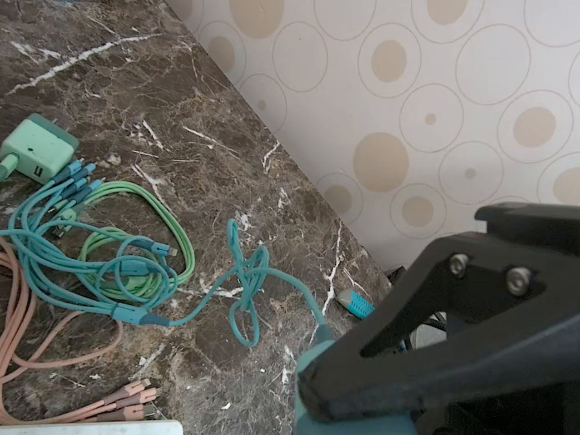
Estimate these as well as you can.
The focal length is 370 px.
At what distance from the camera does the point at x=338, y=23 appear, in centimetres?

Roughly 64 centimetres.

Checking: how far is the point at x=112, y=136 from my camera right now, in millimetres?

Roughly 434 millimetres.

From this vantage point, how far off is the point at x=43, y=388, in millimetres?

Roughly 267 millimetres.

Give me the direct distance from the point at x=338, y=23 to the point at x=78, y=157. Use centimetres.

Roughly 45 centimetres.

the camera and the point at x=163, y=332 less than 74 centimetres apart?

Yep.

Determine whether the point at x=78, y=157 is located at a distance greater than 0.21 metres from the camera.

Yep.

